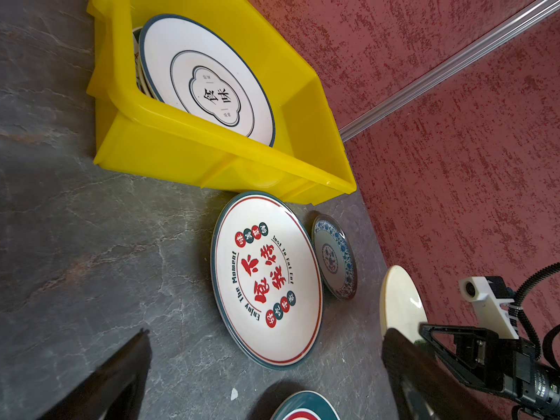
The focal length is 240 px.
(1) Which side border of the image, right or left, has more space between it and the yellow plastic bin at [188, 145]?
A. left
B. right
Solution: B
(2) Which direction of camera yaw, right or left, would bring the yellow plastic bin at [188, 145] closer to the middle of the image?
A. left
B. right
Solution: A
